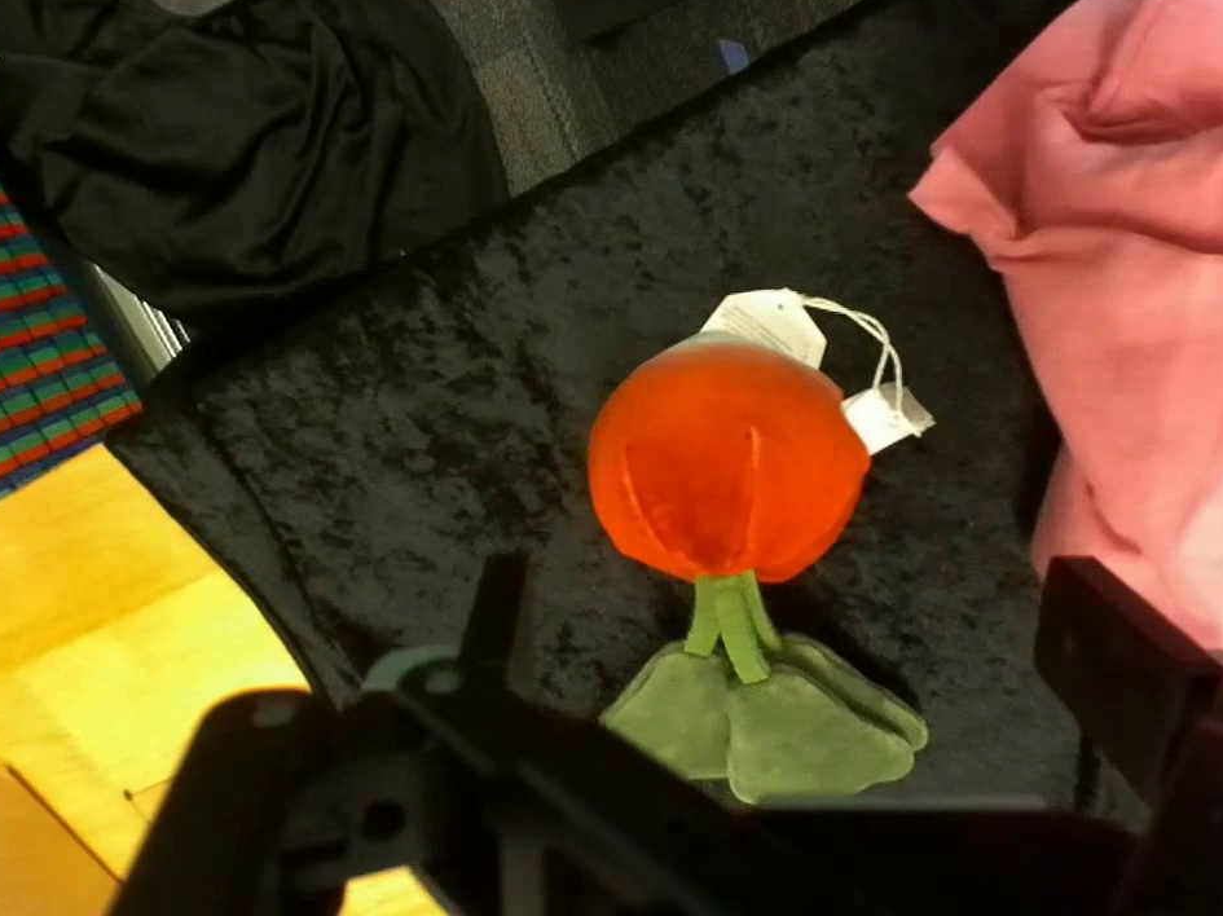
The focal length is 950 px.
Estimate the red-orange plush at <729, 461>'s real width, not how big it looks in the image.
roughly 8.0 cm
